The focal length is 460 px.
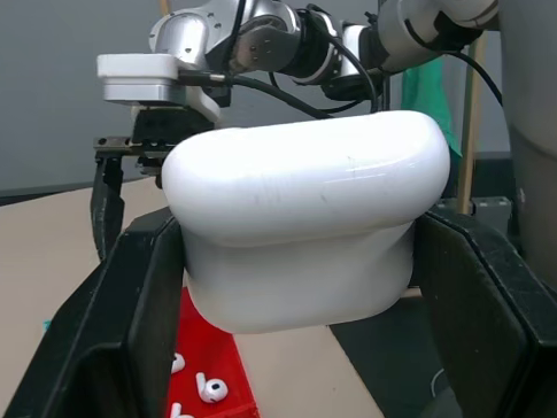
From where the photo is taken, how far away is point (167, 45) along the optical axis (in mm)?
333

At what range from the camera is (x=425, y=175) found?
0.080m

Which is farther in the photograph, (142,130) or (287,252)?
(142,130)

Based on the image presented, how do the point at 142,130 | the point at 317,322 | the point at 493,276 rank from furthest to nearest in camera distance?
1. the point at 142,130
2. the point at 317,322
3. the point at 493,276

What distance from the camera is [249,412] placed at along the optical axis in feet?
0.873

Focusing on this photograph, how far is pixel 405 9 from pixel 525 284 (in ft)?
1.184

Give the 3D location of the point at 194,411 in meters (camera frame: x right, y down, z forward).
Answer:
(-0.055, 0.133, 0.297)

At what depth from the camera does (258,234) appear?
82mm

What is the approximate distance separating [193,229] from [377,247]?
0.122ft

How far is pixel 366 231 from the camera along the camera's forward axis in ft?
0.287

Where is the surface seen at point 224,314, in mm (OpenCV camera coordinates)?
(-12, 23, 98)

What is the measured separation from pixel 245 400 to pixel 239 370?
2.6 centimetres

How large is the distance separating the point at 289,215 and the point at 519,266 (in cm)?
3.7

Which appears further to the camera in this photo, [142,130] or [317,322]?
[142,130]

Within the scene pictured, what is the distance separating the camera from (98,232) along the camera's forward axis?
0.286 meters

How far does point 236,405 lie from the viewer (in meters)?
0.301

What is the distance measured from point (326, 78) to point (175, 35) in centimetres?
14.9

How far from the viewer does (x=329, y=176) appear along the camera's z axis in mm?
79

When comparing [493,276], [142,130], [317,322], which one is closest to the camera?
[493,276]

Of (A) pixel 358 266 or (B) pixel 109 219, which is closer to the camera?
(A) pixel 358 266

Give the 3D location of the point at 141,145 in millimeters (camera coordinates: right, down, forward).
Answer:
(-86, -40, 281)

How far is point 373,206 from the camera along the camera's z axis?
8.1 cm
